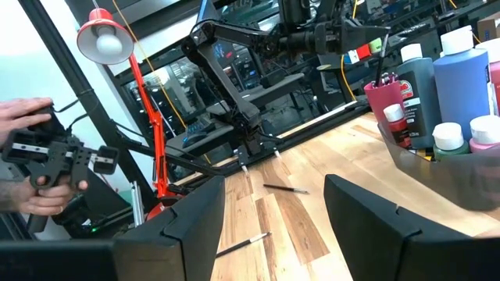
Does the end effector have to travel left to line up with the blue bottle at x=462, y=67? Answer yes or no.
no

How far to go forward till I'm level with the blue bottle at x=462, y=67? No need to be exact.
0.20 meters

